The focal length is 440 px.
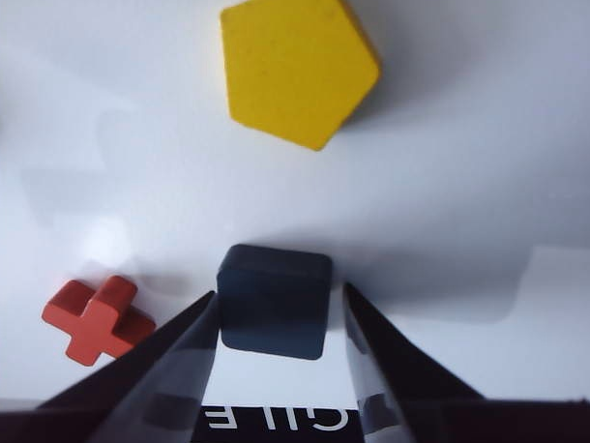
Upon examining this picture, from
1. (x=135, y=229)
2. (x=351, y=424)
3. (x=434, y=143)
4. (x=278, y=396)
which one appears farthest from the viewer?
(x=351, y=424)

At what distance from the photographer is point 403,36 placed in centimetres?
9.6

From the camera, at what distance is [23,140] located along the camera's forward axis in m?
0.124

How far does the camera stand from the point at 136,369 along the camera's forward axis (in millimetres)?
79

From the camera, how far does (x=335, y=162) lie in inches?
4.53

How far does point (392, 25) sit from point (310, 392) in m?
0.123

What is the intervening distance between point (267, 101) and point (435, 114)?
0.141 ft

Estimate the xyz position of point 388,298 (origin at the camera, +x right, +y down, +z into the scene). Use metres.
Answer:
(0.028, 0.023, 0.133)

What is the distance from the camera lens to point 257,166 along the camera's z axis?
0.388 feet

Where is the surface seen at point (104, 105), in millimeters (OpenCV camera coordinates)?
(-49, -30, 116)

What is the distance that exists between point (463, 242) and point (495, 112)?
0.121ft

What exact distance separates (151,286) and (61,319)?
2.7 centimetres

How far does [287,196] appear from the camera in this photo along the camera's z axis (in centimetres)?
12.2

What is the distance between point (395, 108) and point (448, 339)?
0.078 m

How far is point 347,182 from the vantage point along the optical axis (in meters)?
0.117

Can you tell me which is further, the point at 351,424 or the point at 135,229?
the point at 351,424

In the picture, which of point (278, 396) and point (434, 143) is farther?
point (278, 396)

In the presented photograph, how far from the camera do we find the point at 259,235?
0.422ft

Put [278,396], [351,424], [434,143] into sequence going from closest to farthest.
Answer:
[434,143] < [278,396] < [351,424]

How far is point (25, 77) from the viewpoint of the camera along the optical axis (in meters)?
0.115

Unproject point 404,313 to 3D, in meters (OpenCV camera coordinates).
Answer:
(0.034, 0.029, 0.136)

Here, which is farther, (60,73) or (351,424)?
(351,424)

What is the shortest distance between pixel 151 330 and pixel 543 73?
0.436ft
